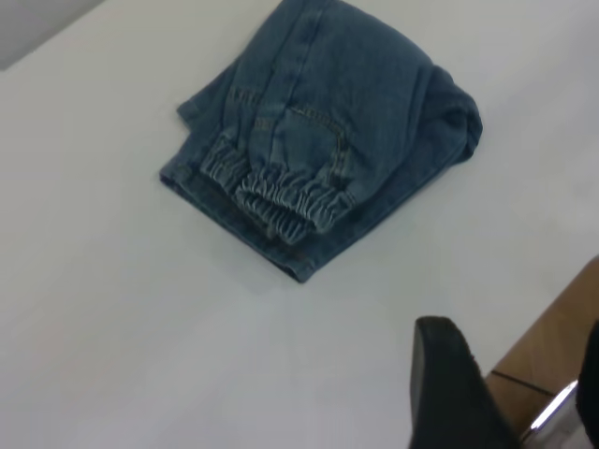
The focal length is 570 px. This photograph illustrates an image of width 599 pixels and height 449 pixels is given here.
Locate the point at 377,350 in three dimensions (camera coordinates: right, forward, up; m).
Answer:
(0.064, 0.509, -0.106)

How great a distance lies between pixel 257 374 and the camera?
0.500 meters

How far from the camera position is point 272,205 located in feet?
1.619

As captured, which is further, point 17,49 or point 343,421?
point 17,49

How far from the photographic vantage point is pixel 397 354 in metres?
0.508

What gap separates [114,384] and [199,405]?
0.249ft

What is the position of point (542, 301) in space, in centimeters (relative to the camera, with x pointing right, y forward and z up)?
(21.6, 52.9, -6.4)

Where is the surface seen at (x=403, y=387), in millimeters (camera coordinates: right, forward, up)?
(85, 498, -136)

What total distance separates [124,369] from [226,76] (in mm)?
314

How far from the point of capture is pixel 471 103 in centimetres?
56.1

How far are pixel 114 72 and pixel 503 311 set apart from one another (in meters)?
0.466

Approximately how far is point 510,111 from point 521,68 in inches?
2.28

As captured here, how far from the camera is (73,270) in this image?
1.759ft

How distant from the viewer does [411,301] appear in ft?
1.727

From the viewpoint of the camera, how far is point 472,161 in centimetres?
58.3

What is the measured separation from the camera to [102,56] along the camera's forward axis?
63.0cm

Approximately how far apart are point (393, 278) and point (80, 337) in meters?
0.286

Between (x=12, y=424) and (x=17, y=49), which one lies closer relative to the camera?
(x=12, y=424)

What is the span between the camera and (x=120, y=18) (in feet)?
2.138

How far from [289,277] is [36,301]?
0.230 m
